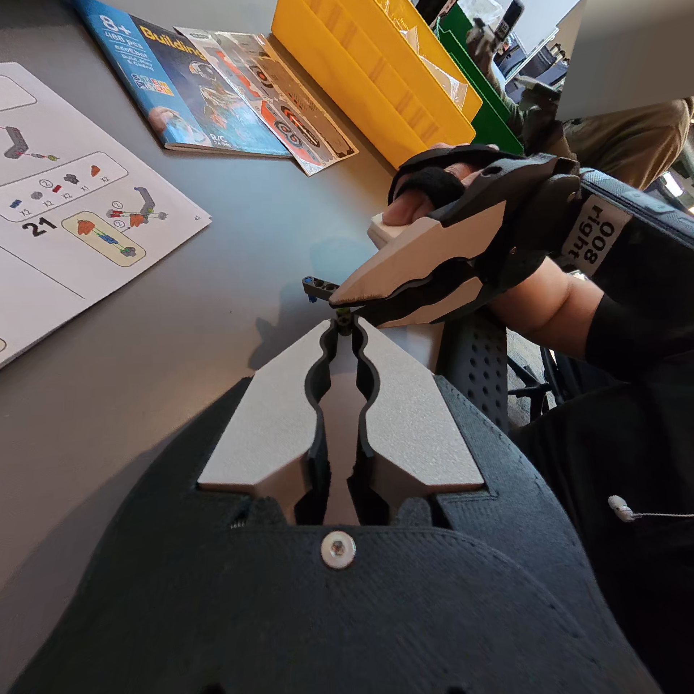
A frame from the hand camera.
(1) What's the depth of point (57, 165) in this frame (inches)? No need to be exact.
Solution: 6 in
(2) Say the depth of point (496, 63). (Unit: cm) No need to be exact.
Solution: 282 cm
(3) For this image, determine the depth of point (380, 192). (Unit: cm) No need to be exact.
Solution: 38 cm
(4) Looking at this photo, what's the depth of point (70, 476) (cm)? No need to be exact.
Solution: 12 cm
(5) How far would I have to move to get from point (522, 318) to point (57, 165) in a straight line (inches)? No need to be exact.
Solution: 17 in
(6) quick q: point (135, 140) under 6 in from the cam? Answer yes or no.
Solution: No
